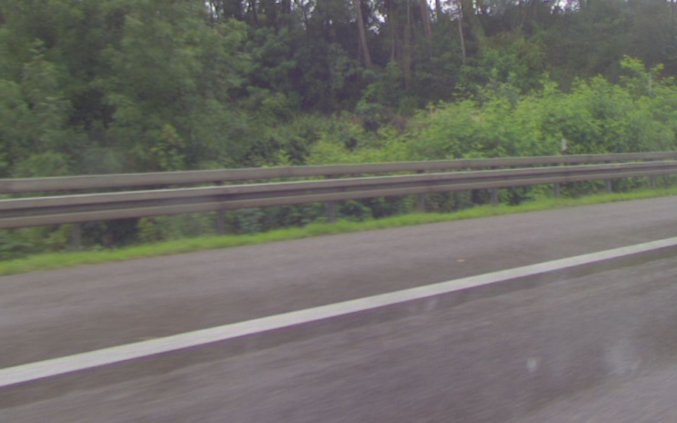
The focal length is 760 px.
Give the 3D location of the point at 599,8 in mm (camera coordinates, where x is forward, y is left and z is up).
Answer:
(47519, -16616, 12437)

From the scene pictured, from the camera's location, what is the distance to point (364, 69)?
48.2m

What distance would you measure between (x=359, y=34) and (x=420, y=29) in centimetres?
448

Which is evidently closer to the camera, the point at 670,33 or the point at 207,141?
the point at 207,141

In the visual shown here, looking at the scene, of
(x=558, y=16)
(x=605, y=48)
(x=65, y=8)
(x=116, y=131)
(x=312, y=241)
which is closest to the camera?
(x=312, y=241)

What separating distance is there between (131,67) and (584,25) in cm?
3434

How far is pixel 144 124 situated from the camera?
21555 mm

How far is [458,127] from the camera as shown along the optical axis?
2032 centimetres

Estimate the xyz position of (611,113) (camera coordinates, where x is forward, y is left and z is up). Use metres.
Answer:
(22.74, -8.18, 2.83)

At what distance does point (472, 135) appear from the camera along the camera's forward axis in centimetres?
2235

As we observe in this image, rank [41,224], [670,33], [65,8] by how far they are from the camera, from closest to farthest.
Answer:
[41,224]
[65,8]
[670,33]

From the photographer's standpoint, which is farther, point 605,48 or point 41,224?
point 605,48

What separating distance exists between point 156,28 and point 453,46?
2839 cm

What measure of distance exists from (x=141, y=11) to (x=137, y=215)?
13.0 meters

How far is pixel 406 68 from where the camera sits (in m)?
46.9

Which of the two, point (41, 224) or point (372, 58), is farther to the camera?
point (372, 58)

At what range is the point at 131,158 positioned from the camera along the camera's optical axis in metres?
20.9

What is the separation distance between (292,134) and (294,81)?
58.5 feet

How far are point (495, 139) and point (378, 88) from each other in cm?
2573

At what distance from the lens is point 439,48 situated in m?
45.9

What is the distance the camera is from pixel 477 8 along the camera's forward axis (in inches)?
1790

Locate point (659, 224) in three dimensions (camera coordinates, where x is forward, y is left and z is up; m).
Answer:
(11.52, -4.79, -0.18)

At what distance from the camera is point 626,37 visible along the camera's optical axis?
42.6 metres
